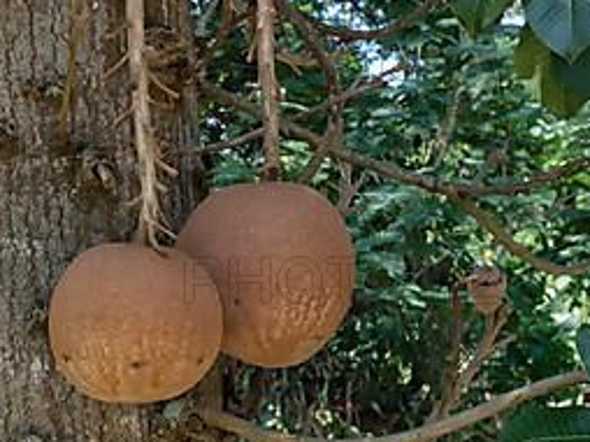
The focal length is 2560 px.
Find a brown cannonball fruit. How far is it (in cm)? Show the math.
Position in the image: (275, 268)
Edges: (245, 187), (305, 359)
Span in pixels = √((305 - 245)² + (359 - 187)²) = 182 px
Physical span ≈ 18.1 cm
Depth = focal length · physical span / span in pixels = 2560 · 18.1 / 182 = 254.6 cm
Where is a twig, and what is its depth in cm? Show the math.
Position in the image: (389, 438)
Edges: (203, 419), (584, 378)
Span in pixels = √((584 - 203)² + (419 - 378)²) = 383 px
Physical span ≈ 37.3 cm
Depth = focal length · physical span / span in pixels = 2560 · 37.3 / 383 = 249.3 cm
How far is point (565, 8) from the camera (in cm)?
285.7
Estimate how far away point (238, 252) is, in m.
2.53
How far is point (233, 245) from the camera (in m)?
2.53
